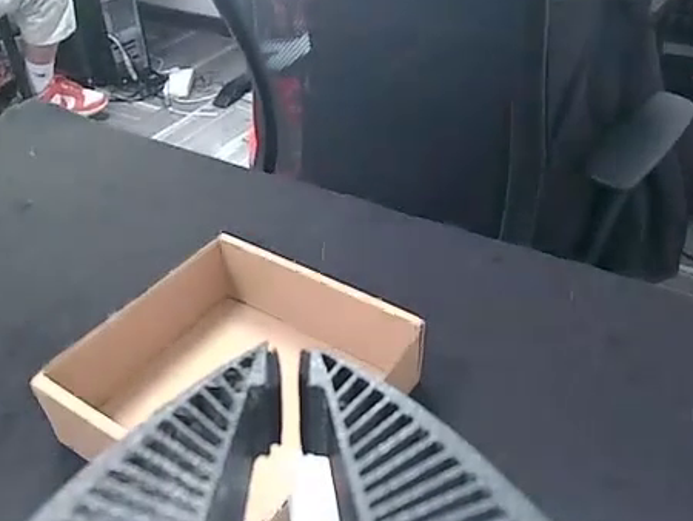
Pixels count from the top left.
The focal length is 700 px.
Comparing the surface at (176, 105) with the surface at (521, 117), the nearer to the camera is the surface at (521, 117).
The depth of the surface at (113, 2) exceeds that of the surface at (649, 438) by 1822 mm.
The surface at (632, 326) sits 429 mm from the camera.
